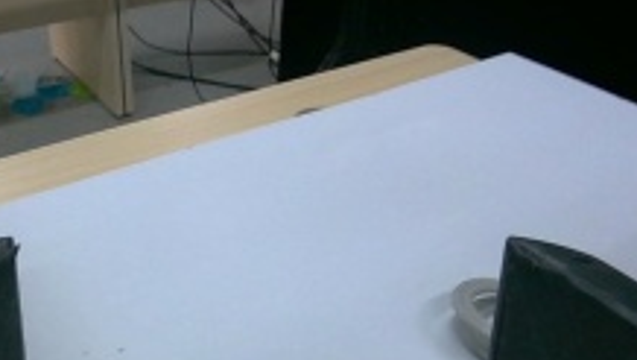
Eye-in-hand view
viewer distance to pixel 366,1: 1605 millimetres
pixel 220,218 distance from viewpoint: 448 millimetres
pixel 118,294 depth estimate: 372 millimetres
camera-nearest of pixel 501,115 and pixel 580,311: pixel 580,311
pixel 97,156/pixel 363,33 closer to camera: pixel 97,156
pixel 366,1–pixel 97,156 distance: 1186 millimetres
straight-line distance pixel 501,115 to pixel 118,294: 402 millimetres
